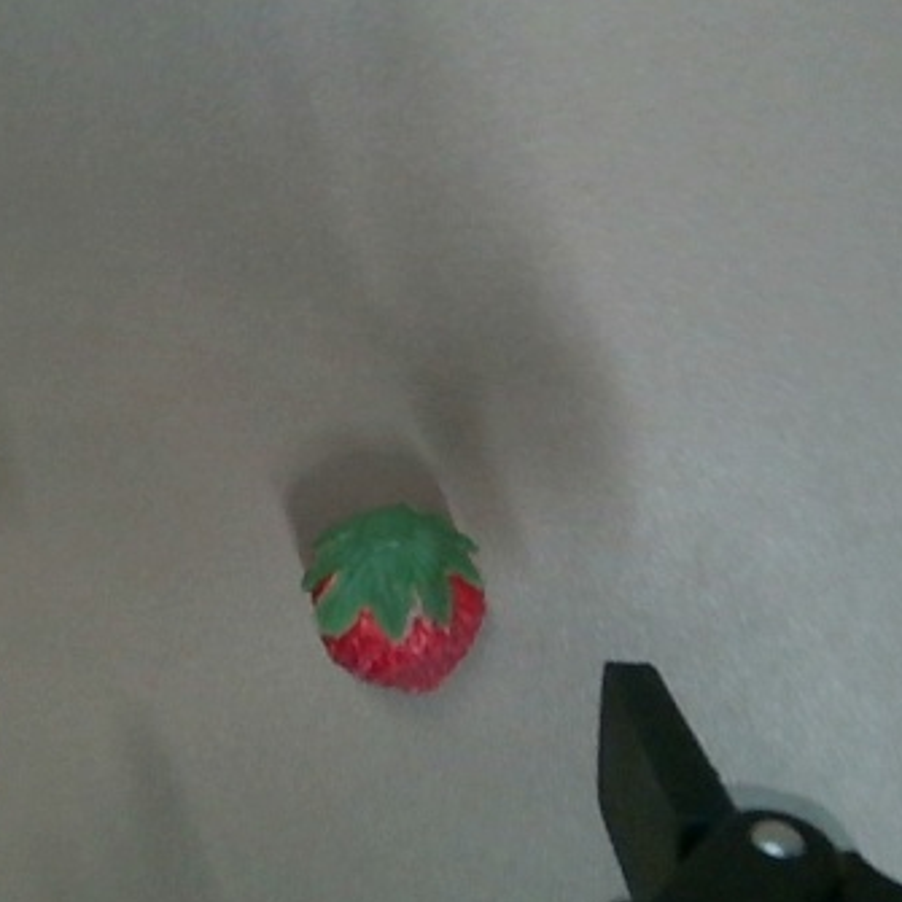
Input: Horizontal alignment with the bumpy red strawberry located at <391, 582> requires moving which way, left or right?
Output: right
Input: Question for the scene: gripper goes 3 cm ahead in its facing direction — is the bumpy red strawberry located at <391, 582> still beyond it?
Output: No
